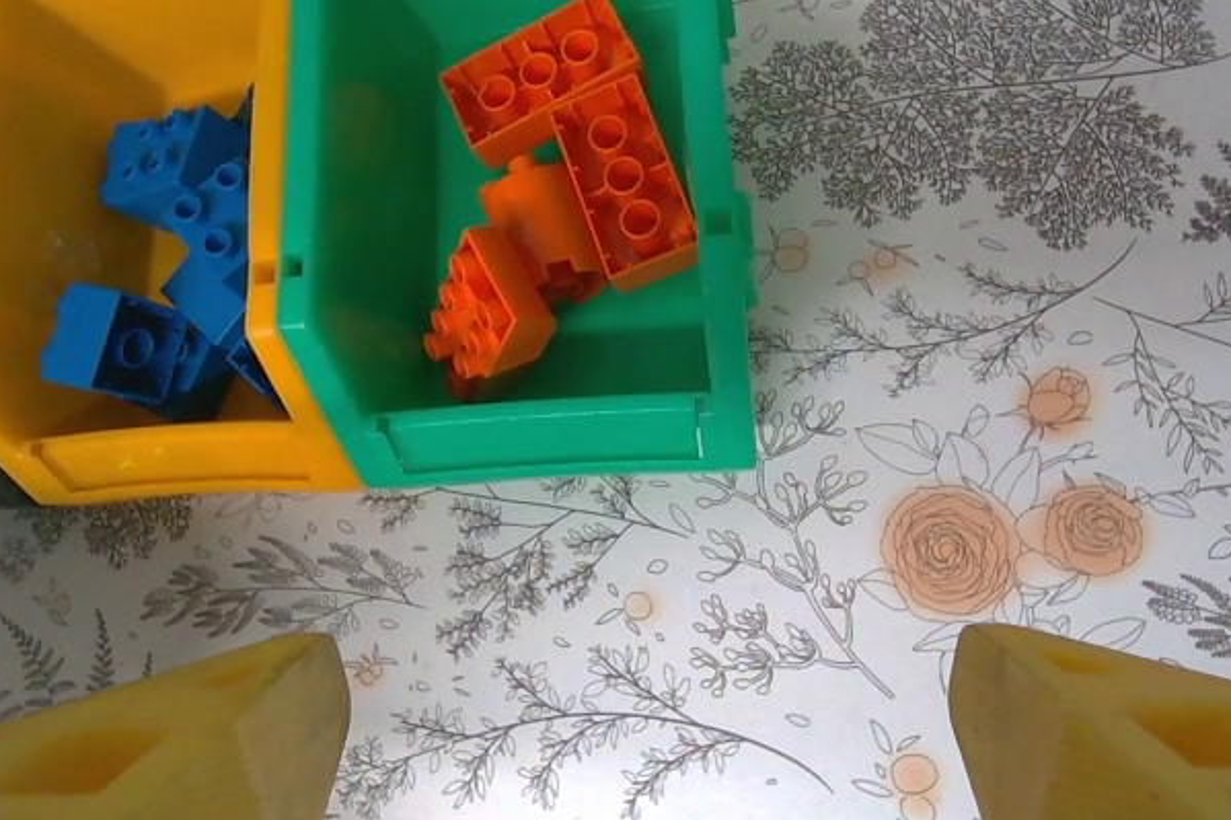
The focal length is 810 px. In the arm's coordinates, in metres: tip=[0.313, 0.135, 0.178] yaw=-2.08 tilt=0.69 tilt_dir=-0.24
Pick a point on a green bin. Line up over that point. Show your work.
Green bin: at (531, 434)
Spot straight below the gripper: (755, 586)
Offset right in the image ≈ -0.059 m
Offset up in the image ≈ 0.045 m
Image right, in the arm's axes = (cos(yaw), sin(yaw)) = (cos(-2.08), sin(-2.08)) = (-0.487, -0.873)
Image up, in the arm's axes = (-sin(yaw), cos(yaw)) = (0.873, -0.487)
Move = offset right * image right + offset up * image up = -0.059 * (-0.487, -0.873) + 0.045 * (0.873, -0.487) = (0.068, 0.030) m
New position = tip + move = (0.313, 0.135) + (0.068, 0.030) = (0.381, 0.165) m
Distance to move = sqrt(0.068^2 + 0.030^2) = 0.074 m
Lined up already (within 0.02 m)? 0.074 >= 0.02, so no
